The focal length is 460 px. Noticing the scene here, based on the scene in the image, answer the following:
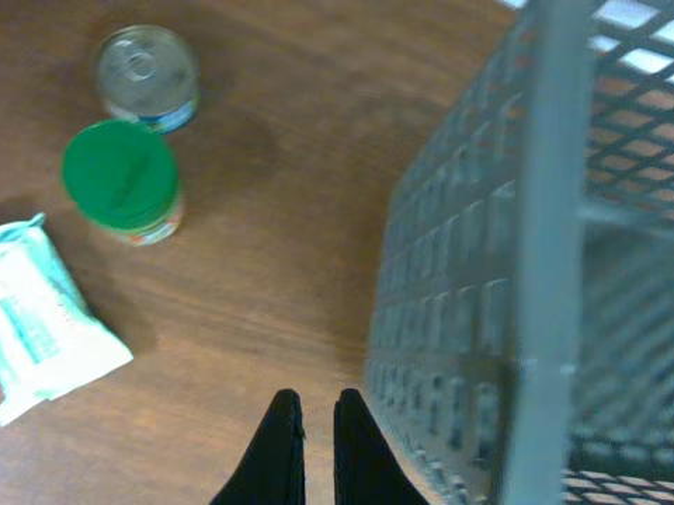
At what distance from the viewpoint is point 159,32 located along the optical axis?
1.158ft

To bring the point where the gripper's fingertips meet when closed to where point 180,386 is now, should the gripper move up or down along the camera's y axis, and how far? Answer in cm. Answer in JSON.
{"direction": "down", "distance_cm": 6.8}

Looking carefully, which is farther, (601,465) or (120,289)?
(601,465)

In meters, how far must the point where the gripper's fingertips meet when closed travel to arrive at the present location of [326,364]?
0.282

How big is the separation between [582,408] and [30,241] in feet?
1.474

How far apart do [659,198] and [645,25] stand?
0.694ft

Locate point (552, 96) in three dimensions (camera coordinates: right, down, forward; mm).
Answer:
(56, -40, 117)

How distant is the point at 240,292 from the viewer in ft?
1.200

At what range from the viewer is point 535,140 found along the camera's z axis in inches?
4.51

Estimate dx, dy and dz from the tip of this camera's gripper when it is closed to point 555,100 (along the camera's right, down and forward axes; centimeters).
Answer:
(5.7, -7.3, 2.1)

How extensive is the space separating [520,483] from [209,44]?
1.344 ft

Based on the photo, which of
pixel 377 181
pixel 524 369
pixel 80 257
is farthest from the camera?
pixel 377 181

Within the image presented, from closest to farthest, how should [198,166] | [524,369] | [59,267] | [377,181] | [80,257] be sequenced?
1. [524,369]
2. [59,267]
3. [80,257]
4. [198,166]
5. [377,181]

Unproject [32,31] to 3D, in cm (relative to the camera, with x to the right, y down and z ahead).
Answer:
(-24.7, -18.0, 36.7)

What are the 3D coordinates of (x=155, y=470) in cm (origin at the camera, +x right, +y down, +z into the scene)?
(-13.2, 15.9, 32.9)

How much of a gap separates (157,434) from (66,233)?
0.166 m

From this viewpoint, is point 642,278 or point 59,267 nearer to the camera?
point 59,267

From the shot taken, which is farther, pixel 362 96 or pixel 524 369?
pixel 362 96

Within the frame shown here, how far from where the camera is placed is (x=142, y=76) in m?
0.344

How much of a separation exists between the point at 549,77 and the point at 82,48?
0.389 metres

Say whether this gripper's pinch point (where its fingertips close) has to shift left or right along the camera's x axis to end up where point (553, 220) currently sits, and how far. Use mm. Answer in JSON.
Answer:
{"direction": "right", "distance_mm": 53}

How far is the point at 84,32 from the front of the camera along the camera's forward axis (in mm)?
376

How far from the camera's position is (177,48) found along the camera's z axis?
0.355 metres

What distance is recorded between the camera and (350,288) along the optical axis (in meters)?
0.387

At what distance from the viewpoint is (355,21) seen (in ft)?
1.433

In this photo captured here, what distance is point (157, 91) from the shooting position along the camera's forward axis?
0.346 meters
